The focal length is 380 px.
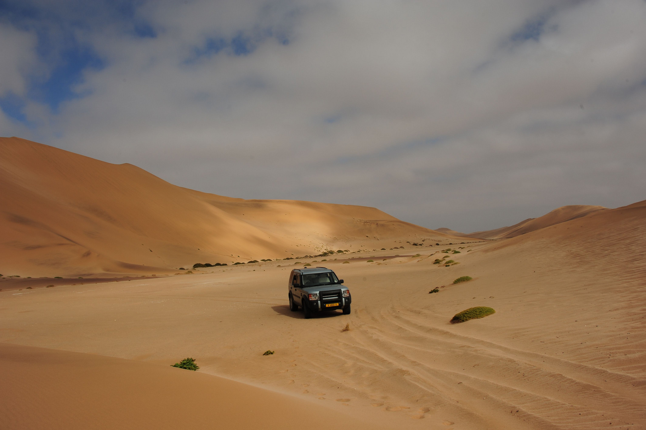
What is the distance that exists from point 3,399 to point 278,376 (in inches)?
179

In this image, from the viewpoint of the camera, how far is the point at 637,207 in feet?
67.8

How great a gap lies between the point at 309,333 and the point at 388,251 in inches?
2606

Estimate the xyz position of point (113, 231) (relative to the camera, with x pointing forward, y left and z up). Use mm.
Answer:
(50094, 27327, -2204)

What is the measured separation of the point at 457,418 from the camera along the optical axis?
15.9 feet

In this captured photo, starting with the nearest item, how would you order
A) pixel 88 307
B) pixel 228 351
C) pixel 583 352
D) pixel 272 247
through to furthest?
pixel 583 352
pixel 228 351
pixel 88 307
pixel 272 247

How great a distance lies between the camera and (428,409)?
17.2ft

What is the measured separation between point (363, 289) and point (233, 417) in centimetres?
1779

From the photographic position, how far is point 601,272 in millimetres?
13211

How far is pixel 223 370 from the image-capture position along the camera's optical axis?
808 cm

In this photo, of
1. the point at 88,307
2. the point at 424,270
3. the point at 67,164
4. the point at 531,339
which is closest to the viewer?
the point at 531,339

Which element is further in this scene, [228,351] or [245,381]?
[228,351]

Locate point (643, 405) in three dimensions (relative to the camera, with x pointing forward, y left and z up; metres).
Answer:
(4.35, -3.63, -2.15)

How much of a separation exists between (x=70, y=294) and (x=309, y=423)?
2382 centimetres

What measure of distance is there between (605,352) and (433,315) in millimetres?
6449

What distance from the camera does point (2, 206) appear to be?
135ft

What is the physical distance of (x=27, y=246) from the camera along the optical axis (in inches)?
1463

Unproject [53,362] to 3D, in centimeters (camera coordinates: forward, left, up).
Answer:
(548, 384, -211)

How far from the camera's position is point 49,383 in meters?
4.37

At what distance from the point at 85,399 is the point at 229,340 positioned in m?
7.30

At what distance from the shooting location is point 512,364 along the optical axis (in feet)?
21.2

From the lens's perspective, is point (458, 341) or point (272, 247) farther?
point (272, 247)

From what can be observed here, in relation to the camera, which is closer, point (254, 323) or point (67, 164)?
point (254, 323)
